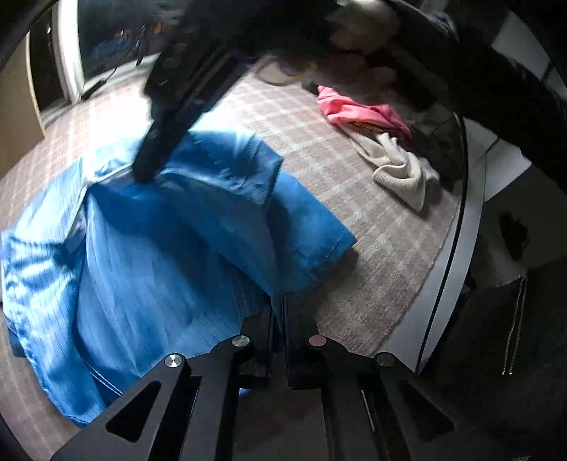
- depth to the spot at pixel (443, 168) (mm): 307
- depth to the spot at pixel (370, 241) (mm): 219
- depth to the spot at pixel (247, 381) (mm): 69
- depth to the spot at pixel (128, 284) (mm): 134
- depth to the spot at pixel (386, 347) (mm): 171
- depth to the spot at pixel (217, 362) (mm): 67
